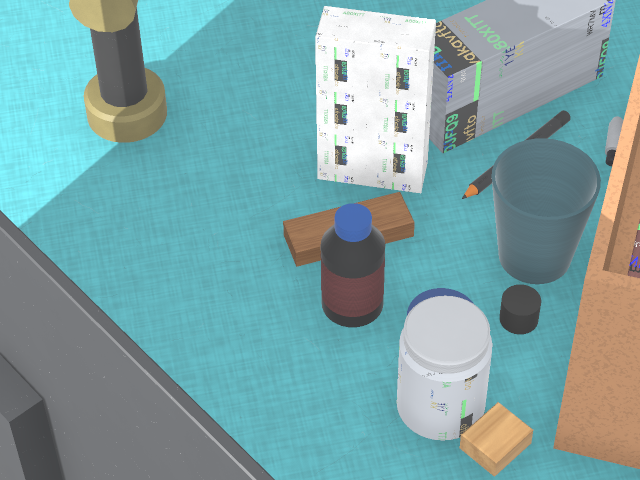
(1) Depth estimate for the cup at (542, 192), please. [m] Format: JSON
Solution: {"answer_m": 1.42}
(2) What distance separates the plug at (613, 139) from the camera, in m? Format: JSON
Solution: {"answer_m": 1.50}
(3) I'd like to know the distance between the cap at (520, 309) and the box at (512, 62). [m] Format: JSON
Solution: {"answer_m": 0.24}
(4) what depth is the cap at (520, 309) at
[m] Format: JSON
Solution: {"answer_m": 1.36}
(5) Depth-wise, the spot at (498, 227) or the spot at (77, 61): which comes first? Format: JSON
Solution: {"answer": "spot at (498, 227)"}
